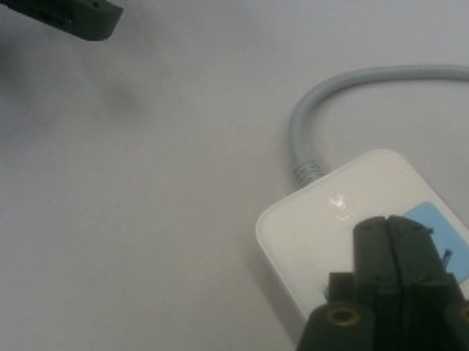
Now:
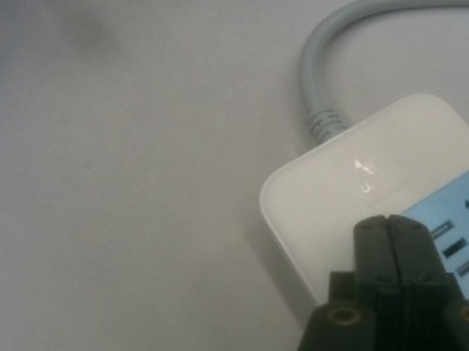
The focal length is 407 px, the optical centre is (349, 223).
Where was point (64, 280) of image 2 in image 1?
[94, 297]
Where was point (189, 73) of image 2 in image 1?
[201, 132]
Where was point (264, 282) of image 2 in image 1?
[258, 298]
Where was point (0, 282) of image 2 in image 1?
[42, 299]
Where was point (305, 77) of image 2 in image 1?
[294, 135]
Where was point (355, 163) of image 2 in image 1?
[331, 200]
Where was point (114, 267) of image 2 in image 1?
[136, 287]
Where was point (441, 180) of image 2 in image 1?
[397, 214]
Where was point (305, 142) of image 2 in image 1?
[292, 186]
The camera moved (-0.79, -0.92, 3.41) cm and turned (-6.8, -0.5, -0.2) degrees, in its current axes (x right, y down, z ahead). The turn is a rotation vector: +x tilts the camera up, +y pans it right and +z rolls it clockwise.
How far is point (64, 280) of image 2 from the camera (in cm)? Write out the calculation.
Match in image 1: (94, 297)
Lens distortion: small
Corrected for the turn = (94, 297) rotated by (6.8, 0.5, 0.2) degrees = (102, 247)
Shift in x = 102 - 64 = 38 px
Pixels from centre = 102 - 349 = -247 px
Depth = (focal length × move right - pixels from centre × move ahead) / shift = (407 × (-0.79) - (-247) × 3.41) / 38 = (-321.53 - (-842.27)) / 38 = 520.74 / 38 = 13.7 cm
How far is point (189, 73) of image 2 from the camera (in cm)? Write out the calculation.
Match in image 1: (201, 132)
Lens distortion: small
Corrected for the turn = (201, 132) rotated by (6.8, 0.5, 0.2) degrees = (200, 79)
Shift in x = 200 - 189 = 11 px
Pixels from centre = 200 - 349 = -149 px
Depth = (focal length × move right - pixels from centre × move ahead) / shift = (407 × (-0.79) - (-149) × 3.41) / 11 = (-321.53 - (-508.09)) / 11 = 186.56 / 11 = 17.0 cm
